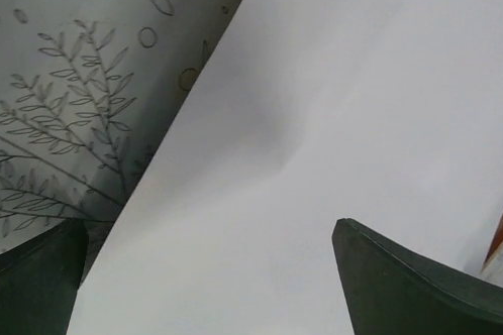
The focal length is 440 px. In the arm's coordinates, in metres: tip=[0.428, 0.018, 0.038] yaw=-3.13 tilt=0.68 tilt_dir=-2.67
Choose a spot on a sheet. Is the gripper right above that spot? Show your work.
Sheet: at (403, 58)
Where the gripper would land: (178, 192)
Error right in the picture ≈ 0.128 m
Error up in the picture ≈ 0.028 m
Picture right, in the arm's axes = (cos(yaw), sin(yaw)) = (cos(-3.13), sin(-3.13)) = (-1.000, -0.012)
Picture up, in the arm's axes = (-sin(yaw), cos(yaw)) = (0.012, -1.000)
Move = error right × picture right + error up × picture up = 0.128 × (-1.000, -0.012) + 0.028 × (0.012, -1.000) = (-0.128, -0.030) m
Target = tip + move = (0.428, 0.018) + (-0.128, -0.030) = (0.300, -0.012) m
Length of the move = √((-0.128)² + (-0.030)²) = 0.131 m
Lined up (within 0.02 m)? 0.131 ≥ 0.02, so no
